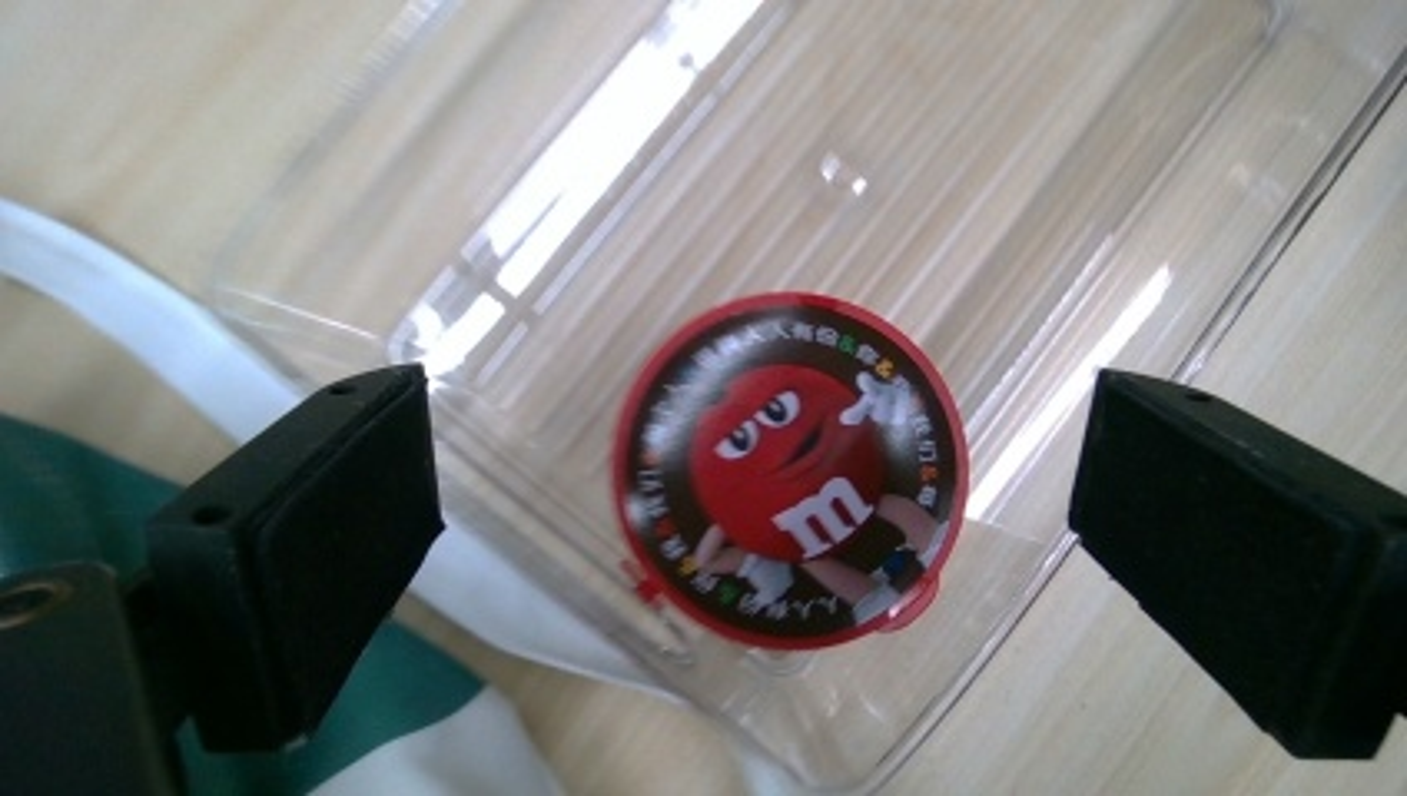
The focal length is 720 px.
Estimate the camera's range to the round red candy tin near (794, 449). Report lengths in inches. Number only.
5.0
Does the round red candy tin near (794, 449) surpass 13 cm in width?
no
